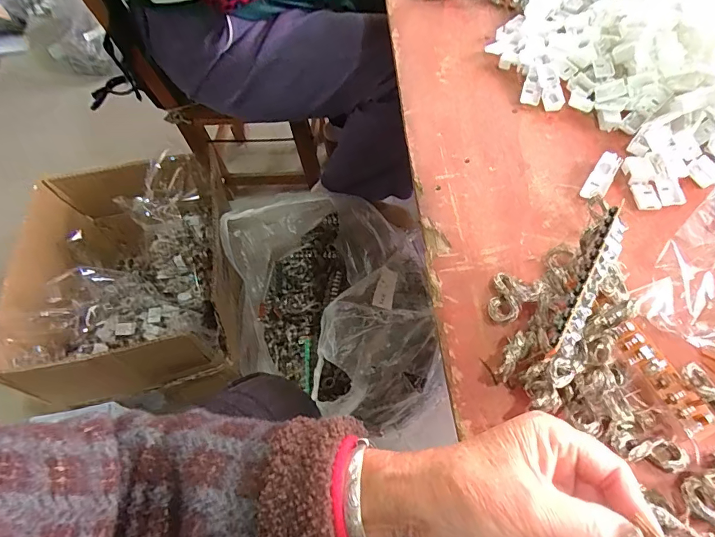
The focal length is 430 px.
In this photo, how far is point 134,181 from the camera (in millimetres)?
820

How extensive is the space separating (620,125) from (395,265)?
405 mm

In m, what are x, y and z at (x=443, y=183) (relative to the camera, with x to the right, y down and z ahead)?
(0.083, -0.082, 0.405)

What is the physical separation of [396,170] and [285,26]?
0.34 m

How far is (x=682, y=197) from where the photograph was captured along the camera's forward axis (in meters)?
0.37

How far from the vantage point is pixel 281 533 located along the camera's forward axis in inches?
9.27

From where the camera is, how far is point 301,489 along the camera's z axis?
0.24 metres

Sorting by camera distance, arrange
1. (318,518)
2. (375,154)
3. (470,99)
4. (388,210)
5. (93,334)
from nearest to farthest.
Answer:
(318,518) < (470,99) < (93,334) < (375,154) < (388,210)

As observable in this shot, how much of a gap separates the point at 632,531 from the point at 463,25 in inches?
22.98

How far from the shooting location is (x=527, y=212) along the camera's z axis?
37.8cm

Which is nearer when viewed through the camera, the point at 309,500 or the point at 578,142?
the point at 309,500

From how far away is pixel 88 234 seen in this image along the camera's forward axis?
96.9 cm

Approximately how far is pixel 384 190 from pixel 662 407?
764 millimetres

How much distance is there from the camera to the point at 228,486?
255mm

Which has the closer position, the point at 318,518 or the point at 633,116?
the point at 318,518

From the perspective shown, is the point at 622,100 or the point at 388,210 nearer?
the point at 622,100

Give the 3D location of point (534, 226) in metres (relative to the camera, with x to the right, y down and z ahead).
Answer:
(0.158, -0.038, 0.369)

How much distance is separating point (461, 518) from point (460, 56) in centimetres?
50.9

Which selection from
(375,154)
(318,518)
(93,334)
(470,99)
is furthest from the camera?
(375,154)

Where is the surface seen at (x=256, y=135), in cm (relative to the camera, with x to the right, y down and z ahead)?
(-24.4, -32.8, 107.4)

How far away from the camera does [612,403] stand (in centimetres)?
26.1

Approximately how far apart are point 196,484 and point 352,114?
75.2cm

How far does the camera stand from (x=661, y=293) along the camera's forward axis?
31.1 cm
